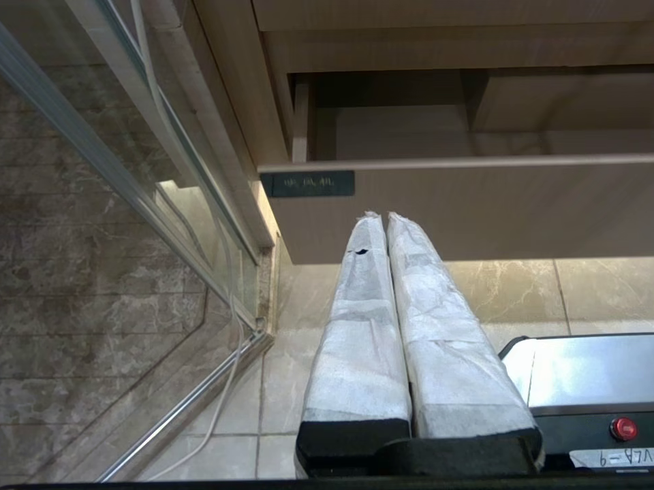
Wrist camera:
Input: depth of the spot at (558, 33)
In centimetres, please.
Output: approx. 46.1 centimetres
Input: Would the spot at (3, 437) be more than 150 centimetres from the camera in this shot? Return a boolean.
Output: false
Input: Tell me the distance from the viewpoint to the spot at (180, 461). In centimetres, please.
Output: approx. 68.7 centimetres
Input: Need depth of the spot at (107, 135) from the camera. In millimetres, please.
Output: approx. 328 millimetres
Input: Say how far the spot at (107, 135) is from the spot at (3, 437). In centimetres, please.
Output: approx. 64.5 centimetres
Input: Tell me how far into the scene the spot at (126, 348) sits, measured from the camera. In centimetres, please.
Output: approx. 74.8 centimetres
